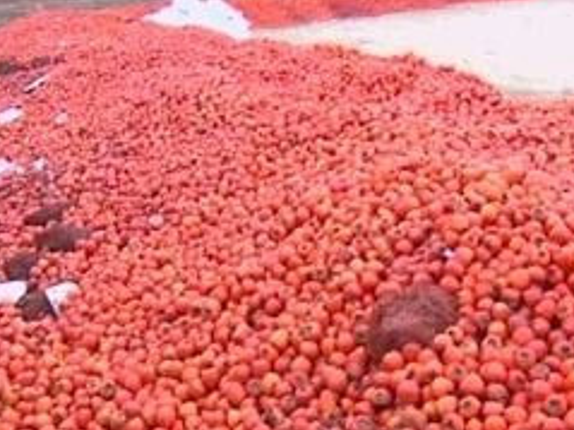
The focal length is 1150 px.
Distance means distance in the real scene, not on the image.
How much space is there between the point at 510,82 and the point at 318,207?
5.13 metres

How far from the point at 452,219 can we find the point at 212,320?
844 mm

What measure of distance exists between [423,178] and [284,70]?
3.45 m

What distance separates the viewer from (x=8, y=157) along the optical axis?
6576 mm

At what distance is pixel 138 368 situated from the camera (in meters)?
3.60

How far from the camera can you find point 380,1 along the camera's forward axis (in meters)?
16.3

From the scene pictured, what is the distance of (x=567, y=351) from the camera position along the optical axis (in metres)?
2.99

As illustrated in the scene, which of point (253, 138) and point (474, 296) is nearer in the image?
point (474, 296)

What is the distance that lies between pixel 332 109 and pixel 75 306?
6.72ft

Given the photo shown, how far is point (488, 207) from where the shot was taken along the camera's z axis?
3.49 m

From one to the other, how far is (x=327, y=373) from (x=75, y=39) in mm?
7337

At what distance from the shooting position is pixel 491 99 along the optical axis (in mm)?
6087

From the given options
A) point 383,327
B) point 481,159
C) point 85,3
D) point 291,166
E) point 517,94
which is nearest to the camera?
point 383,327

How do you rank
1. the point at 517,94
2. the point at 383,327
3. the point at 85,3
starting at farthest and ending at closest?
the point at 85,3 → the point at 517,94 → the point at 383,327

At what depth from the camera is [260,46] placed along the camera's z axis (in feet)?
27.5

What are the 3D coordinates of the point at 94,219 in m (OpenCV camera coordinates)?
(-0.85, 0.02, 5.16)

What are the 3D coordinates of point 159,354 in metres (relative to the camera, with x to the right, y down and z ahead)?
(-0.40, 0.44, 3.65)

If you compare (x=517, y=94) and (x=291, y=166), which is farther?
(x=517, y=94)

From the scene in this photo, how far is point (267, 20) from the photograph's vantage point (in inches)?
587

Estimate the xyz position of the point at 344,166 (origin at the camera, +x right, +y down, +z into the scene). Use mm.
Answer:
(234, -195, 4640)

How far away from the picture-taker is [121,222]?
506cm

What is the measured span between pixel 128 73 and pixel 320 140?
9.74 feet
